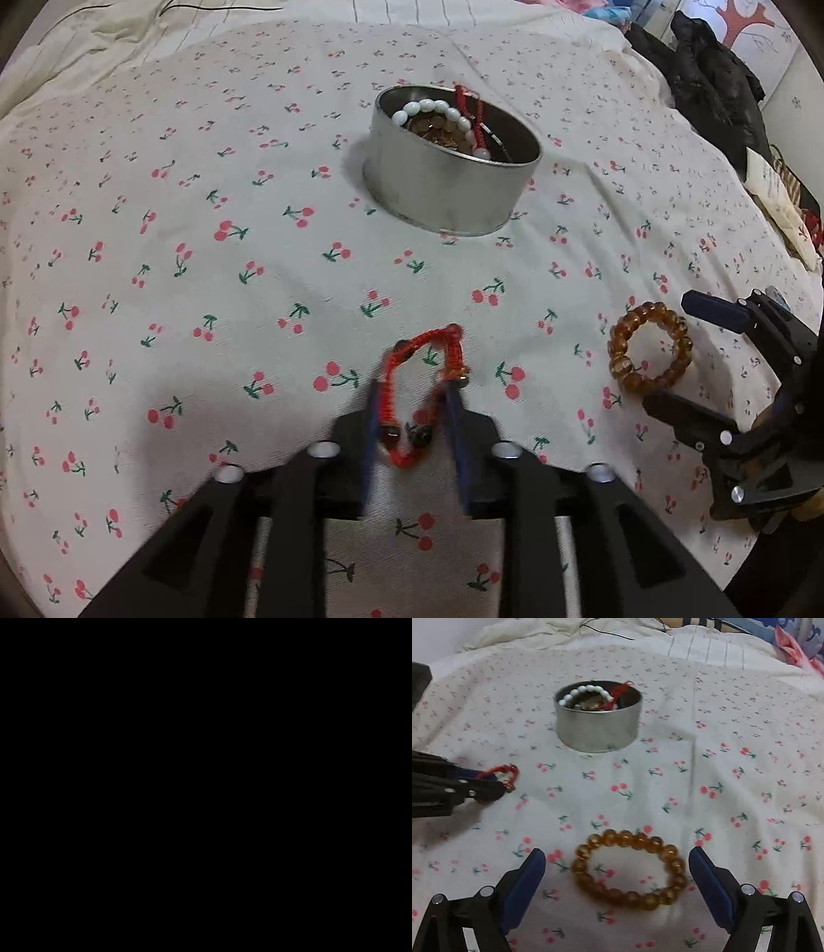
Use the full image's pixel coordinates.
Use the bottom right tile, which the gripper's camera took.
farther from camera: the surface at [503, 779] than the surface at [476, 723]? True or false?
False
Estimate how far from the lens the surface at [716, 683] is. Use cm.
31.0
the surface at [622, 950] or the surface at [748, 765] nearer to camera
surface at [622, 950]
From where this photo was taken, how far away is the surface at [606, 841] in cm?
13.9
